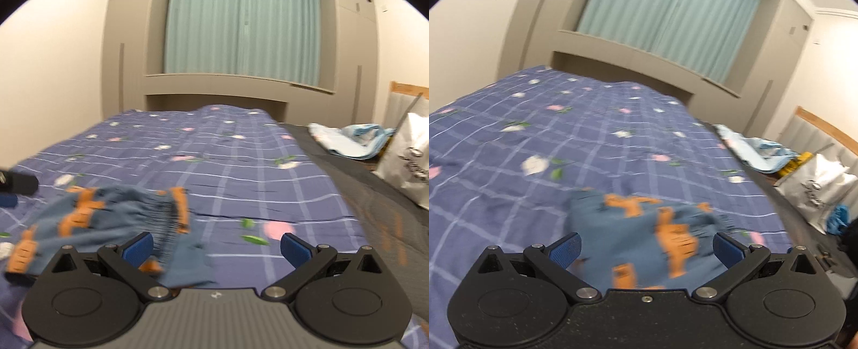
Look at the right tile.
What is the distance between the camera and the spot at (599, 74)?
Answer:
167.0 cm
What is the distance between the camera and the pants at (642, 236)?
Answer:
20.0 cm
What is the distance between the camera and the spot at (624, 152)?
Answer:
45.1 cm
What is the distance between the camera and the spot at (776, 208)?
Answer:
60.3 cm
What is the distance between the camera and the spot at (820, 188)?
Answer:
57.4 cm
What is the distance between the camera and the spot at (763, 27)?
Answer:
146.6 cm
